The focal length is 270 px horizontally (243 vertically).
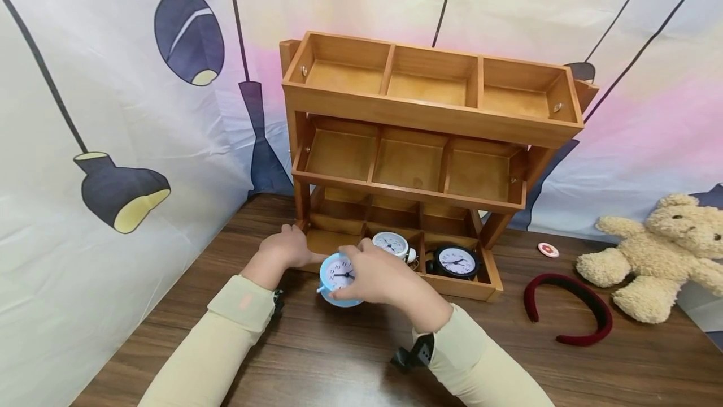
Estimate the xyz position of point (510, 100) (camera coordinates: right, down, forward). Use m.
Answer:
(0.225, -0.182, 0.425)

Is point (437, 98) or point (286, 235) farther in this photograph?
point (286, 235)

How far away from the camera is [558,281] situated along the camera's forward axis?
538mm

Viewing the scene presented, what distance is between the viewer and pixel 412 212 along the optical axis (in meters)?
0.723

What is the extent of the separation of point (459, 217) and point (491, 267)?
20.3cm

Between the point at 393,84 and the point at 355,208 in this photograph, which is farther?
the point at 355,208

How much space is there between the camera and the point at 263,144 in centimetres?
56.6

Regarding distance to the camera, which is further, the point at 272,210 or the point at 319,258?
the point at 272,210

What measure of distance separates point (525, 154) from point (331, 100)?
0.348 metres

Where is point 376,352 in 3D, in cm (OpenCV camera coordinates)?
(1.0, 26.2, 42.1)

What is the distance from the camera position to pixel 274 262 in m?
0.377

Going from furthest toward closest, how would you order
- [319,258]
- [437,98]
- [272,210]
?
[272,210]
[319,258]
[437,98]

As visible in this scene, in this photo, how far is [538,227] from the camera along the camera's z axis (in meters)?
0.704

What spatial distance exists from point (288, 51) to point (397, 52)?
0.164 meters

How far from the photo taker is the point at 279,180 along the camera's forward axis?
66.9cm

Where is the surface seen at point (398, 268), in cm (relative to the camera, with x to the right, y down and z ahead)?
(3.6, 9.3, 34.2)

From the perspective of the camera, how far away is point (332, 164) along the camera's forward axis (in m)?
0.490

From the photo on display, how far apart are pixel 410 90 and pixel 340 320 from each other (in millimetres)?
443

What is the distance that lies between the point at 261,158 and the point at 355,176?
0.244 meters

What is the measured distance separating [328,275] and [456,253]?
28.4 centimetres

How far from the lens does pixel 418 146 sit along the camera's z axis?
0.518 meters

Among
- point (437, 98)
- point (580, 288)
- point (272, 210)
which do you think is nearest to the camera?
point (437, 98)

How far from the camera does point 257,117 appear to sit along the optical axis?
522mm
